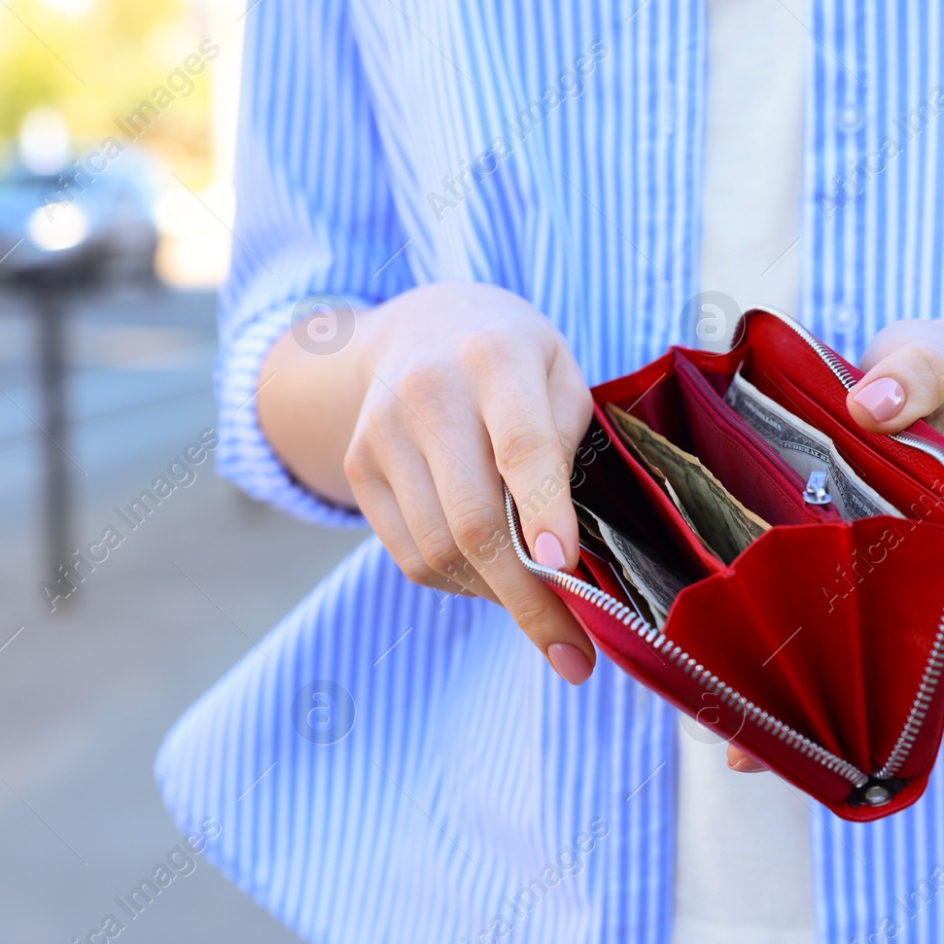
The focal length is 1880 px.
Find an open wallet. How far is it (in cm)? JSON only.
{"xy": [779, 562], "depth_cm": 52.5}
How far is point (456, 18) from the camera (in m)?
0.685
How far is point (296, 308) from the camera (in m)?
0.744
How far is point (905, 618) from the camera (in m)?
0.530
